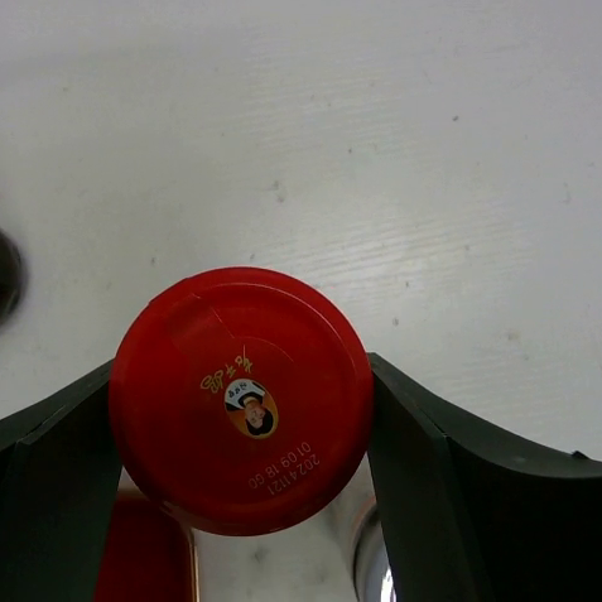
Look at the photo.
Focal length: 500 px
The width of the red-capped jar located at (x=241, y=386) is 6.3 cm.
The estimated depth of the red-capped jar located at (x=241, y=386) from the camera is 11.9 cm.
